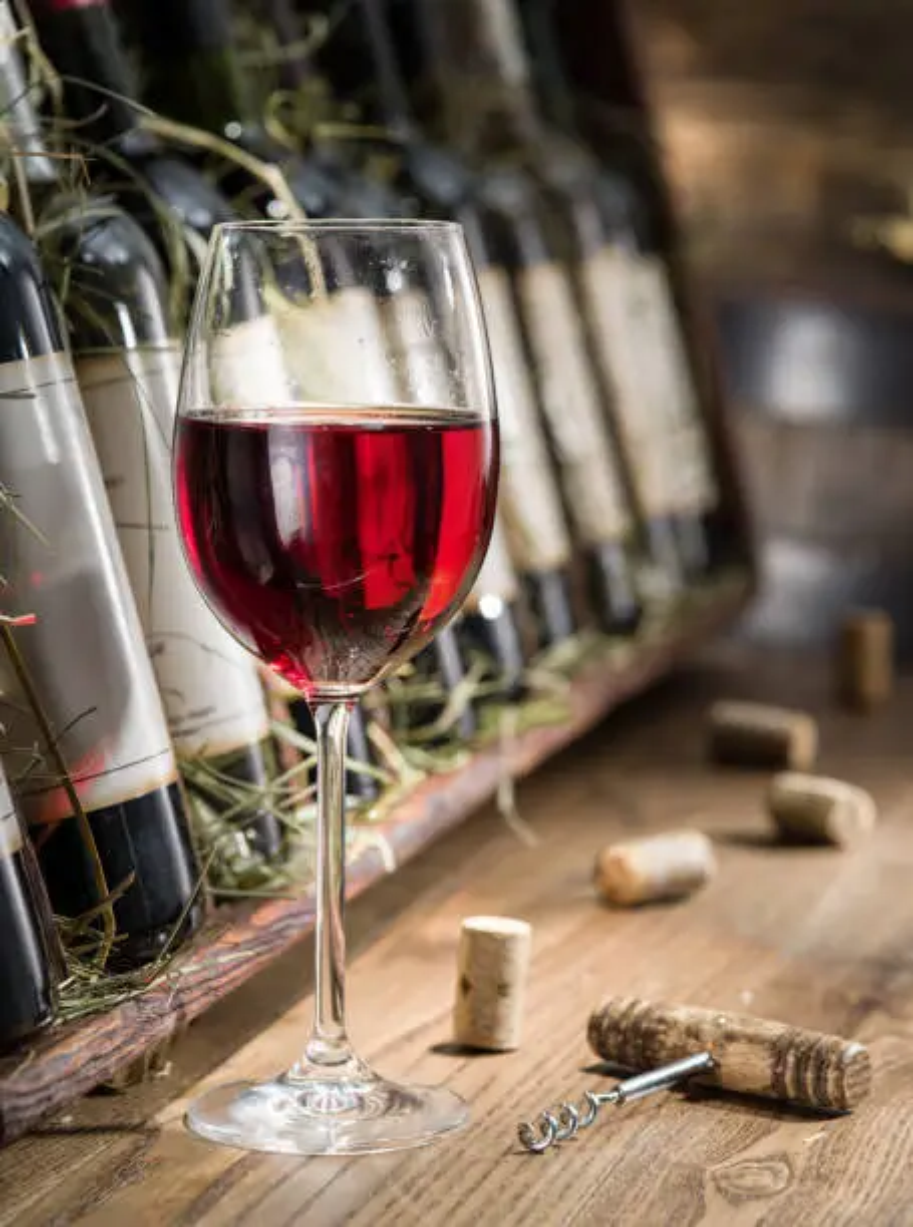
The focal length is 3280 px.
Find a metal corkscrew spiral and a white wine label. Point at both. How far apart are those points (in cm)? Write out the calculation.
Metal corkscrew spiral: pixel (592, 1103), depth ≈ 80.4 cm
White wine label: pixel (157, 554), depth ≈ 85.7 cm
Gap in the image plane ≈ 17.6 cm
Depth gap = 85.7 - 80.4 = 5.3 cm
Distance = √(gap in the image plane² + depth gap²) = √(17.6² + 5.3²) = 18.4 cm
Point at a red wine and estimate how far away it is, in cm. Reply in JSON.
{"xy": [334, 532], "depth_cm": 75.3}
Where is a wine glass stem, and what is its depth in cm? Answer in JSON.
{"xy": [330, 885], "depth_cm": 78.4}
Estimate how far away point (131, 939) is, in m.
0.815
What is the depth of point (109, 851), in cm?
80.5
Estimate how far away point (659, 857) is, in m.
1.002
